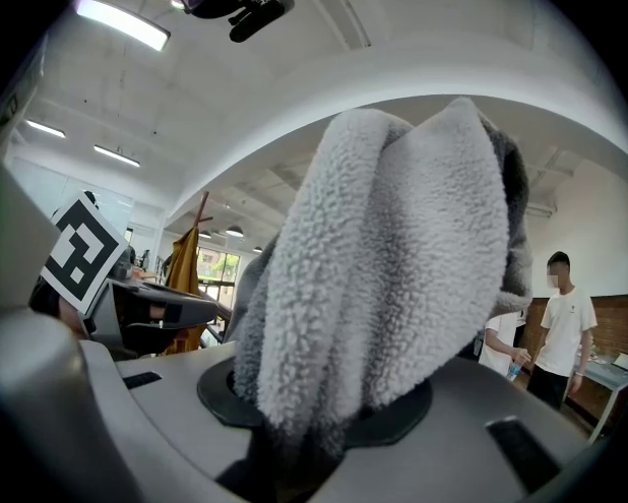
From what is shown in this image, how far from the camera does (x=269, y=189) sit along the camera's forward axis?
4173 millimetres

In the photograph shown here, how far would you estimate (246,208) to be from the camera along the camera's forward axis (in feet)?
15.905

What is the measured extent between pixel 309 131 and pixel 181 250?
1.022 m

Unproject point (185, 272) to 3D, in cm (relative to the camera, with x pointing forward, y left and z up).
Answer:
(66.8, 68.2, -11.0)

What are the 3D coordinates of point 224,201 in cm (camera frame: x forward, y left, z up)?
(442.7, 290.2, 162.3)

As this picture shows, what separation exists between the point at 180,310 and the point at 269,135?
126.3 centimetres

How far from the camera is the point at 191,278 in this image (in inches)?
27.21

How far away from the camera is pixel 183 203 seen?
2.246 metres

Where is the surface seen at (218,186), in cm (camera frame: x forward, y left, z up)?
(158.6, 113.3, 78.3)

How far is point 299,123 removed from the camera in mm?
812

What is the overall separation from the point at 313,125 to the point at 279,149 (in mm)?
335

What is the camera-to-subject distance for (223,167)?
4.364 feet

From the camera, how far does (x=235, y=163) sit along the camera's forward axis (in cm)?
117.3

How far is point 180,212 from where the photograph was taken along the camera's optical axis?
2.755m

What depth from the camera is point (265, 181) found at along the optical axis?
382.1cm
